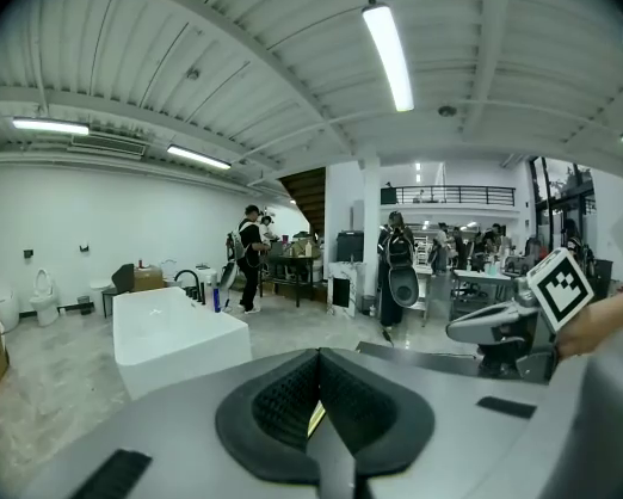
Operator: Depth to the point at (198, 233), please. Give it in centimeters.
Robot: About 374 centimeters from the camera.
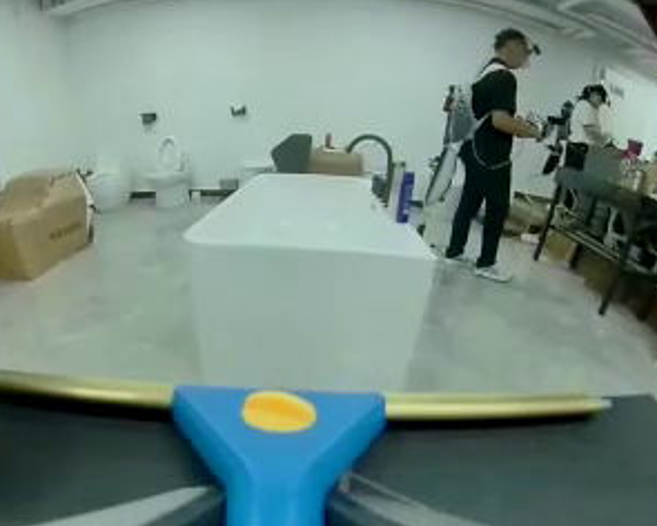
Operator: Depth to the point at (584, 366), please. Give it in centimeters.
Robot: About 147 centimeters from the camera.
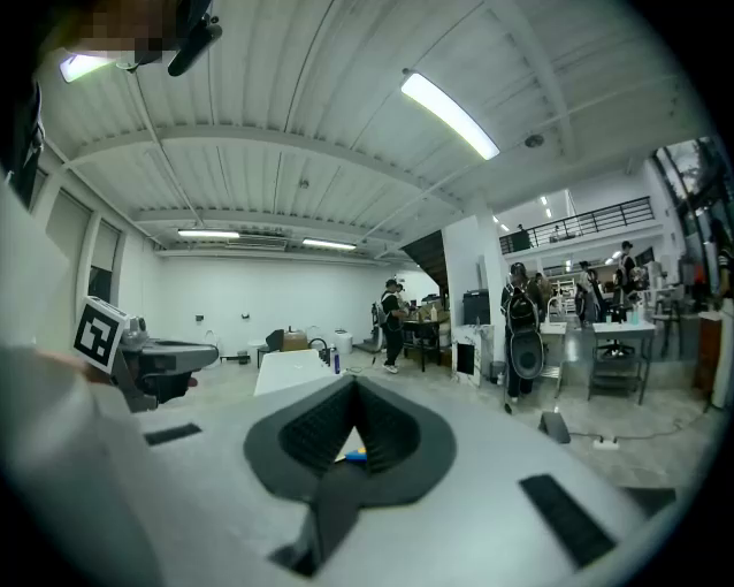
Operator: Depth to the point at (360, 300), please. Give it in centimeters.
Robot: About 501 centimeters from the camera.
